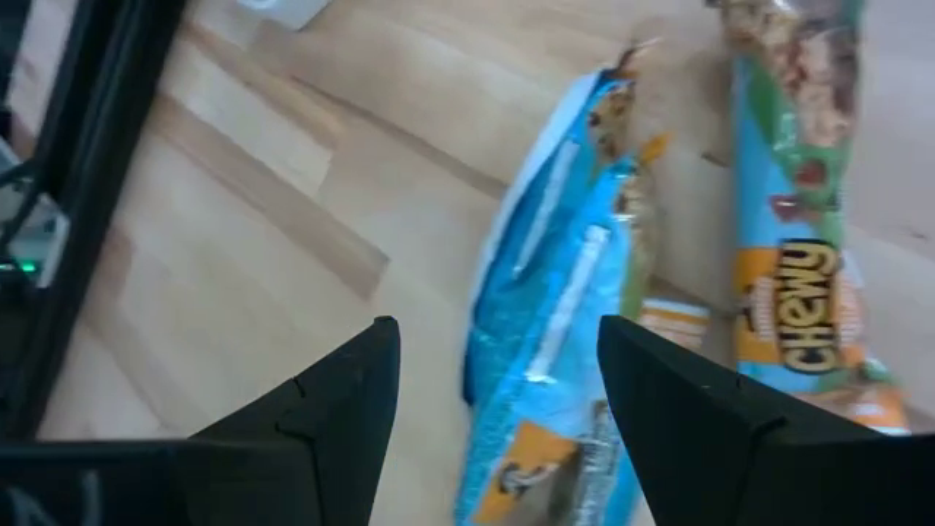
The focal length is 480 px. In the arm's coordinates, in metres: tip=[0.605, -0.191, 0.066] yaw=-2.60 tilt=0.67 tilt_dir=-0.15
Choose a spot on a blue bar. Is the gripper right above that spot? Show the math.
Blue bar: at (544, 344)
Going straight down, the gripper lands at: (549, 331)
Gap right in the image ≈ -0.001 m
Gap up in the image ≈ -0.004 m
Image right, in the arm's axes = (cos(yaw), sin(yaw)) = (cos(-2.60), sin(-2.60)) = (-0.857, -0.516)
Image up, in the arm's axes = (-sin(yaw), cos(yaw)) = (0.516, -0.857)
Move = gap right · image right + gap up · image up = -0.001 · (-0.857, -0.516) + (-0.004) · (0.516, -0.857) = (-0.001, 0.004) m
Goal = tip + move = (0.605, -0.191) + (-0.001, 0.004) = (0.604, -0.187) m
Distance to move = √((-0.001)² + 0.004²) = 0.004 m
Lined up (within 0.02 m)? 0.004 < 0.02, so yes
